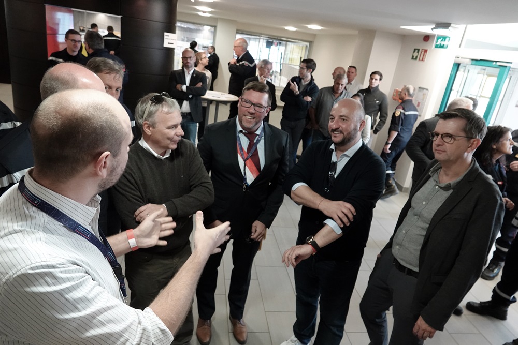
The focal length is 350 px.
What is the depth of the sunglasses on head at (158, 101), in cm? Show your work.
Edge pixels: (142, 120), (170, 96)
Actual size ≈ 16.0 cm
Size in the image = √((170 − 142)² + (120 − 96)²) = 37 px
Distance = focal length × actual size ÷ size in the image = 350 × 16.0 ÷ 37 = 151.4 cm
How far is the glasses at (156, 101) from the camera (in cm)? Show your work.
Edge pixels: (142, 120), (171, 97)
Actual size ≈ 16.1 cm
Size in the image = √((171 − 142)² + (120 − 97)²) = 37 px
Distance = focal length × actual size ÷ size in the image = 350 × 16.1 ÷ 37 = 152.3 cm
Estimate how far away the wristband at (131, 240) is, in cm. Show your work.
Edge pixels: (128, 229), (134, 250)
Actual size ≈ 7.0 cm
Size in the image = √((134 − 128)² + (250 − 229)²) = 22 px
Distance = focal length × actual size ÷ size in the image = 350 × 7.0 ÷ 22 = 111.4 cm
